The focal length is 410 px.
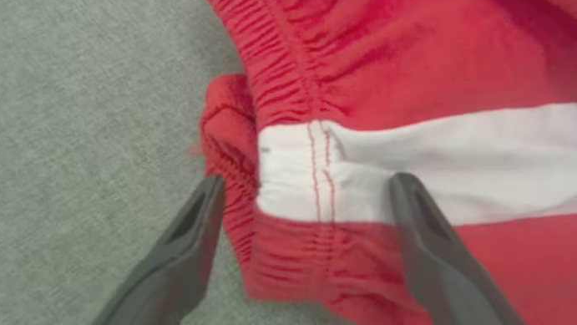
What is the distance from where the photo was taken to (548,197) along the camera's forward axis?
113mm

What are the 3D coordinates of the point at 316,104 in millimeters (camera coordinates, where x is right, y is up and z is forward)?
(8, 15, 109)

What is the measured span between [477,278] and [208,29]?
144 mm

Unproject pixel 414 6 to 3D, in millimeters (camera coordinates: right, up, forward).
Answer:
(36, 44, 112)

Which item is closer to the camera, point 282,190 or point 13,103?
point 282,190

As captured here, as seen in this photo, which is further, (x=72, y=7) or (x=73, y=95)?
(x=72, y=7)

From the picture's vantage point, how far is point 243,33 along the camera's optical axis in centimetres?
12.3

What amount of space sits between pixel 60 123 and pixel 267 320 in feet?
0.32

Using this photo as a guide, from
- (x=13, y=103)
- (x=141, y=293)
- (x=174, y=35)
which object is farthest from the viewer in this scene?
(x=174, y=35)

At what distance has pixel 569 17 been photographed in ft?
0.35

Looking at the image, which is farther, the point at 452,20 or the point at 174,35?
the point at 174,35

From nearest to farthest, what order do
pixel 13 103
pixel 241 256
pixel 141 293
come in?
pixel 141 293
pixel 241 256
pixel 13 103

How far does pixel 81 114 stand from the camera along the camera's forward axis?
5.73 inches

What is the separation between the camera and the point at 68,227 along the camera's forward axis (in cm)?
12.5

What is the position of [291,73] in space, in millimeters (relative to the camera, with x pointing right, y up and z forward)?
(1, 25, 113)

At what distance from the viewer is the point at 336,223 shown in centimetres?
10.3

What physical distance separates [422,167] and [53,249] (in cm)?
11.2

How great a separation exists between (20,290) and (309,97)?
9.9 centimetres

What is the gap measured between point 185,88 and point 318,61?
0.210ft

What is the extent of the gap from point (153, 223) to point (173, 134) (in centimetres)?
3.3

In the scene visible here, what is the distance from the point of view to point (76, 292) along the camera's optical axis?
117 millimetres

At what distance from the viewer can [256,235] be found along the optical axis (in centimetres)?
10.5

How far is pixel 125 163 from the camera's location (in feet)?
0.45
